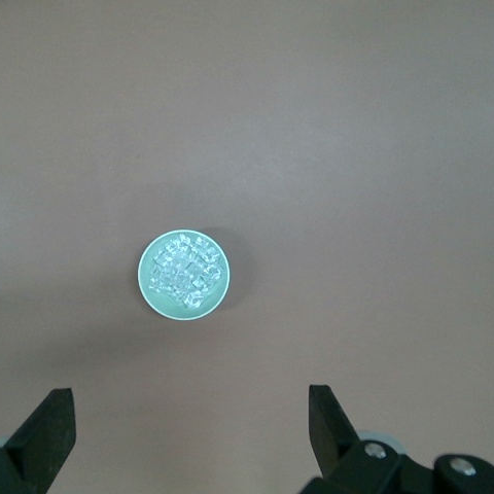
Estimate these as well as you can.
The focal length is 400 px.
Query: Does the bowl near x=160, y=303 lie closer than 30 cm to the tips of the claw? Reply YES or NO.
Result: NO
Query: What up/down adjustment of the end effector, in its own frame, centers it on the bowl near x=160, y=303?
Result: down by 7.4 cm
